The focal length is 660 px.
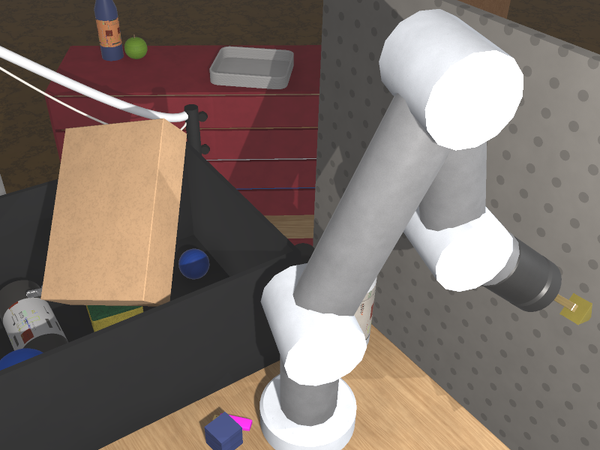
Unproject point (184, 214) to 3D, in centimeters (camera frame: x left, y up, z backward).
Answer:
(18.0, 1.7, -102.1)

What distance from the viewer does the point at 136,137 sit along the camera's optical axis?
745 millimetres

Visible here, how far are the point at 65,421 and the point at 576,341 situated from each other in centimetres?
70.6

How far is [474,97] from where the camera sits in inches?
20.17

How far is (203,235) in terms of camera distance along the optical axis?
39.97 inches

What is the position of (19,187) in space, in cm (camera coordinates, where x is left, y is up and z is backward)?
(95.3, 12.8, -222.9)

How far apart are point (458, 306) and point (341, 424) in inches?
19.08

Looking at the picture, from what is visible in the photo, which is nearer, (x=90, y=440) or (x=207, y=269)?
(x=90, y=440)

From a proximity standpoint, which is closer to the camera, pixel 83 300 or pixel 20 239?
pixel 83 300

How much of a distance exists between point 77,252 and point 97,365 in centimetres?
13.6

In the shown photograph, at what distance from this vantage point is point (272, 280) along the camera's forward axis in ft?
2.263

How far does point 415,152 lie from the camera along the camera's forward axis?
55.0 centimetres

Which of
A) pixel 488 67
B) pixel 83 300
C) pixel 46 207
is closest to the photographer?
pixel 488 67

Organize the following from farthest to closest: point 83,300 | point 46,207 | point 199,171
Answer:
point 199,171 → point 46,207 → point 83,300

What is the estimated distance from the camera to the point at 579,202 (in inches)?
34.43

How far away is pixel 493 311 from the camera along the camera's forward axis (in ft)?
3.566

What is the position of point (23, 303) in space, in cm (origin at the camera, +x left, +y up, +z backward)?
(35.3, -10.0, -83.9)

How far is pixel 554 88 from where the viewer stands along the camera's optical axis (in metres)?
0.844

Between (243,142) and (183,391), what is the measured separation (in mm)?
1102

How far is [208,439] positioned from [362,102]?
66.9 centimetres

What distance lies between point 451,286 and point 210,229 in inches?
16.80

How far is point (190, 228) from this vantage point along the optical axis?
1044 mm

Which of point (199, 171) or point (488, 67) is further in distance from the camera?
point (199, 171)
